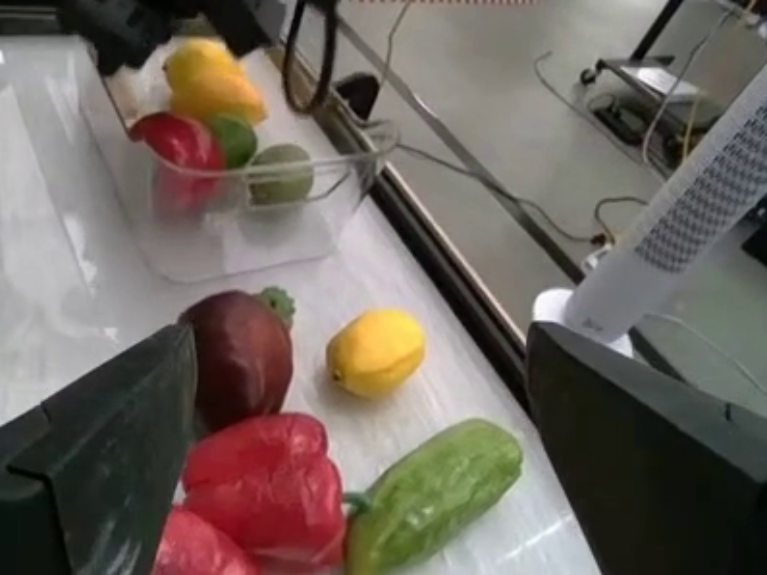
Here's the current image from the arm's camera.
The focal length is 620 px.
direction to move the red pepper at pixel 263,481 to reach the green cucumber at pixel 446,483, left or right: right
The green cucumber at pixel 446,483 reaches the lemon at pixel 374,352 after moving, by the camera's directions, 1.2 in left, 2.3 in up and 2.1 in forward.
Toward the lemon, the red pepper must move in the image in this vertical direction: up.
